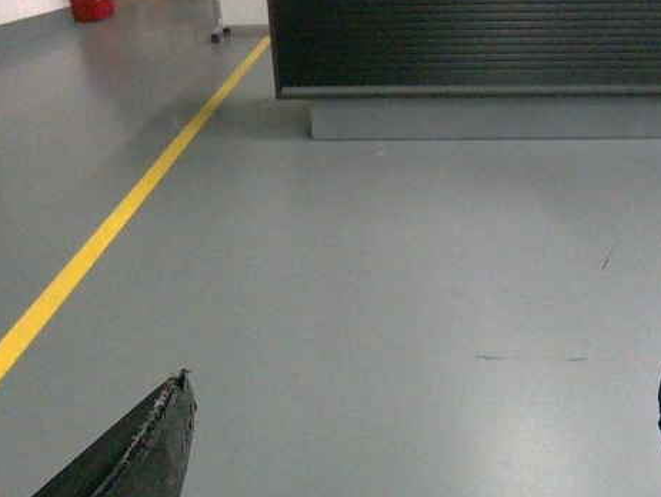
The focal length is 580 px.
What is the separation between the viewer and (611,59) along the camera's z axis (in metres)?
1.580

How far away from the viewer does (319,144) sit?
70.60 inches

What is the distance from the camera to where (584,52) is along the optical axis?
1.576 meters

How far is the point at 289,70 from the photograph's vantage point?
65.53 inches

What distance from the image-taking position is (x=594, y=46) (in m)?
1.569

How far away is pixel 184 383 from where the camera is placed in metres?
0.104

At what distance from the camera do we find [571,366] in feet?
2.940

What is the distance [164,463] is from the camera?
0.089 meters

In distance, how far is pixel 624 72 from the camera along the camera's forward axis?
1594mm
